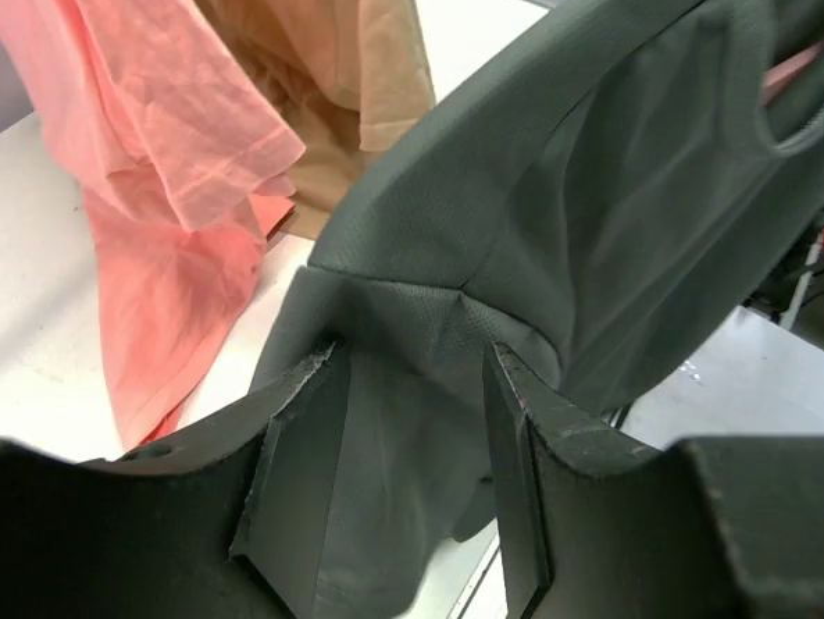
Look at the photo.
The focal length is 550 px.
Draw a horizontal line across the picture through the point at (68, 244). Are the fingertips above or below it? In the picture, the fingertips are below the point at (68, 244).
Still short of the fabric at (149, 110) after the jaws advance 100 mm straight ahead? yes
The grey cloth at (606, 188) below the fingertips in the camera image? No.
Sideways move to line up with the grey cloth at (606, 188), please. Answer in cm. 6.1 cm to the right or so.
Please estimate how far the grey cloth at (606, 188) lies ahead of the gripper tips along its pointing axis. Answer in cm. The grey cloth at (606, 188) is 5.6 cm ahead.
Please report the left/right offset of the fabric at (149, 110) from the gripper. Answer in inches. 5.6 in to the left to line up with the fabric at (149, 110).
